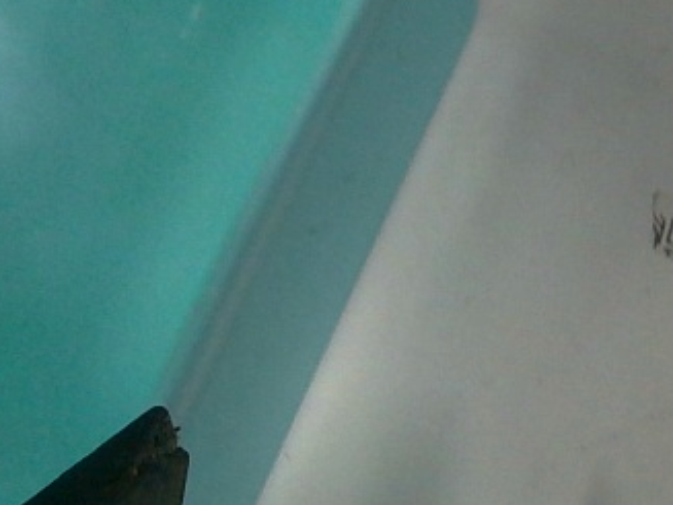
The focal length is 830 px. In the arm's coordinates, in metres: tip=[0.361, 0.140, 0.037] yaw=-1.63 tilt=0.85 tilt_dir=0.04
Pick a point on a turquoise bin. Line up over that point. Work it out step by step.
Turquoise bin: at (124, 1)
Spot straight below the gripper: (542, 488)
Gap right in the picture ≈ -0.141 m
Gap up in the picture ≈ 0.162 m
Picture right, in the arm's axes = (cos(yaw), sin(yaw)) = (cos(-1.63), sin(-1.63)) = (-0.059, -0.998)
Picture up, in the arm's axes = (-sin(yaw), cos(yaw)) = (0.998, -0.059)
Move = gap right * picture right + gap up * picture up = -0.141 * (-0.059, -0.998) + 0.162 * (0.998, -0.059) = (0.170, 0.131) m
Goal = tip + move = (0.361, 0.140) + (0.170, 0.131) = (0.531, 0.271) m
Distance to move = sqrt(0.170^2 + 0.131^2) = 0.215 m
Lined up before the move (within 0.02 m)? 0.215 >= 0.02, so no
